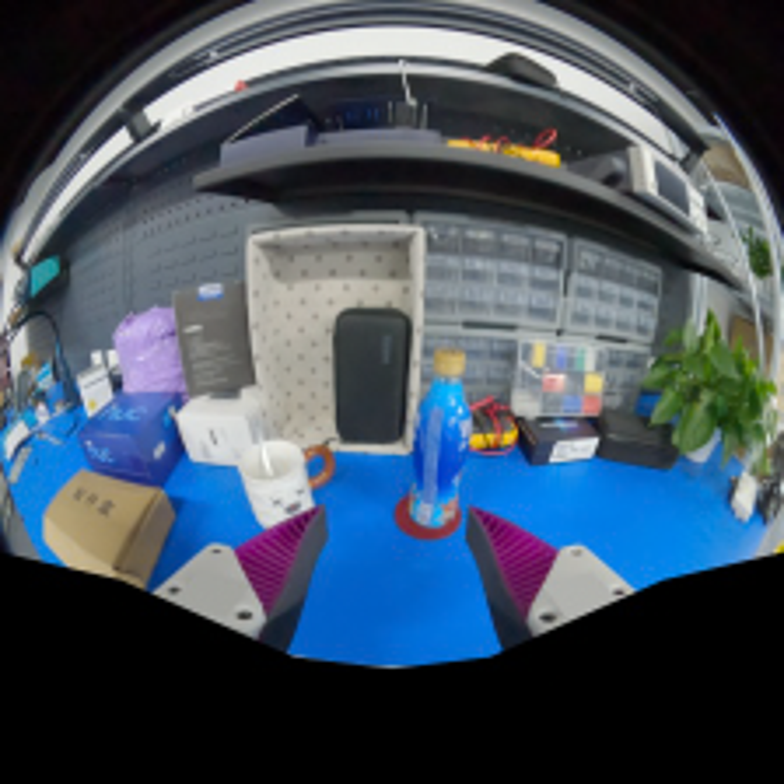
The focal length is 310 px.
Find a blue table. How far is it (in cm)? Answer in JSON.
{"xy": [393, 596], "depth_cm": 35.3}
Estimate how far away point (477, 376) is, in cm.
70.9
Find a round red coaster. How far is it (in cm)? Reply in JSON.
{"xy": [425, 533], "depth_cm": 45.5}
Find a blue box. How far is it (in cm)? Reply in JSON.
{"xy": [138, 435], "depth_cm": 42.3}
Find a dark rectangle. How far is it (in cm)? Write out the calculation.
Pixel: (372, 372)
Edge pixels: (334, 376), (407, 376)
Size in the image = 407 - 334 = 73 px
Physical size ≈ 14.1 cm
Distance = focal length * physical size / size in the image = 310 * 14.1 / 73 = 59.9 cm
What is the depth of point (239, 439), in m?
0.55
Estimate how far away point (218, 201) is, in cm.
70.0
